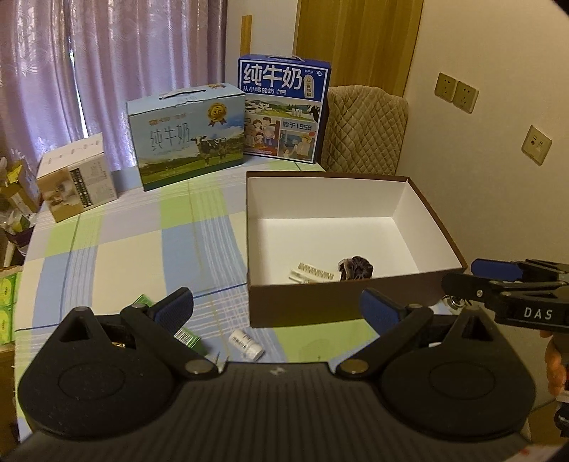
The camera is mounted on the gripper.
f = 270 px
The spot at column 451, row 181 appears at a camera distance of 79.7cm.
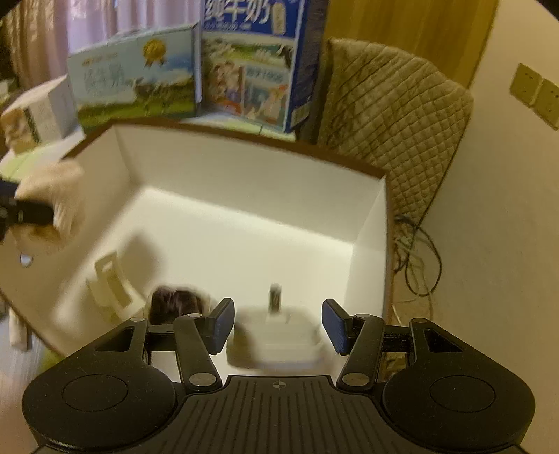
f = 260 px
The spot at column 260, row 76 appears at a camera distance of 40.1cm.
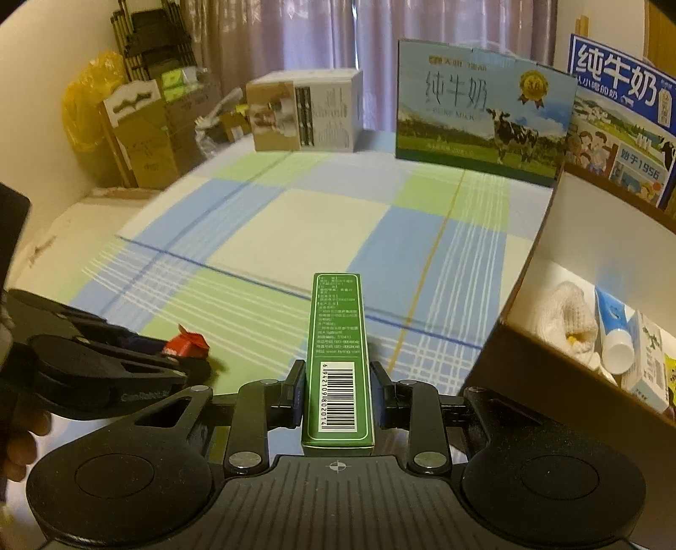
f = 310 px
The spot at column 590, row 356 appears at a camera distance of 16.7cm.
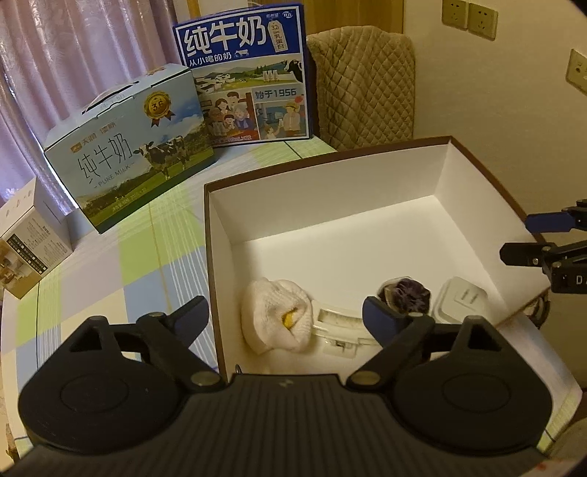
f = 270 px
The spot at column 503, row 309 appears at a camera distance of 26.9cm.
